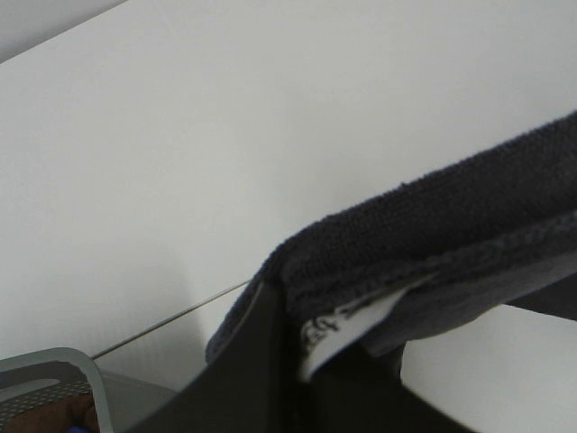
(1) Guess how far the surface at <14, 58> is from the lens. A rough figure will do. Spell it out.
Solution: eighty-one centimetres
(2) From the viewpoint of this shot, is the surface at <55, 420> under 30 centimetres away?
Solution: no
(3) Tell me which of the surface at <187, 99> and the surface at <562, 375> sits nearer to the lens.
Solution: the surface at <562, 375>
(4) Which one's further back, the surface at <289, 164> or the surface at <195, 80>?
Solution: the surface at <195, 80>
